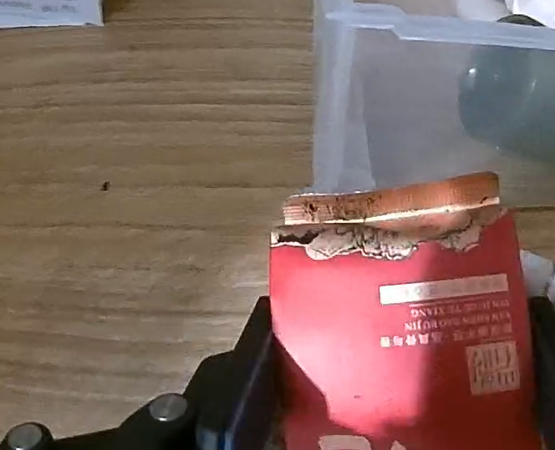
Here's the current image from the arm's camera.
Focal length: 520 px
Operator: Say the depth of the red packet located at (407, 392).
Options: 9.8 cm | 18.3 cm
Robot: 9.8 cm
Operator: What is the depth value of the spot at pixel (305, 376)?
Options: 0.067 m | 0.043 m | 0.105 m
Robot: 0.105 m
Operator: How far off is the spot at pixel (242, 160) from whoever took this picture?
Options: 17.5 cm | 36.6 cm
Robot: 17.5 cm
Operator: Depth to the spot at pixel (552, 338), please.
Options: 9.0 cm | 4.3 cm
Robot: 9.0 cm
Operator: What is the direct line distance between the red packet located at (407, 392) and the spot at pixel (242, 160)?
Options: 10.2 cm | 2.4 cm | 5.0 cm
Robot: 10.2 cm
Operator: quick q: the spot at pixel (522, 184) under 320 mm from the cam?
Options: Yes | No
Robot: Yes
